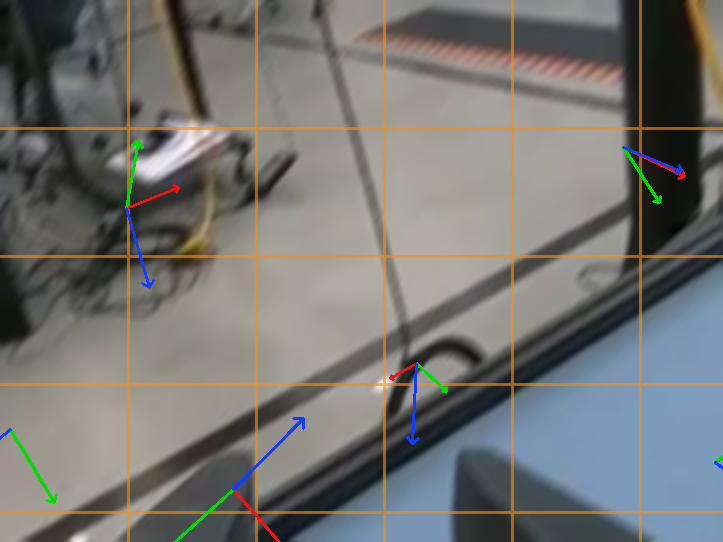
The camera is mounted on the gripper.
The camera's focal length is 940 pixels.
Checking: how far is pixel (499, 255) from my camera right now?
2.47 m
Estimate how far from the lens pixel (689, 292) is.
0.63 m
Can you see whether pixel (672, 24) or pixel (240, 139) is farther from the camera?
pixel (240, 139)
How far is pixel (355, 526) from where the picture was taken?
0.47 m
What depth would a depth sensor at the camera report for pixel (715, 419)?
0.51 m
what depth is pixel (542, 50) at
3.81 m
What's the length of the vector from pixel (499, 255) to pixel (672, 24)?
1.03 m
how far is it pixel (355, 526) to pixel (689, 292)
0.29 m
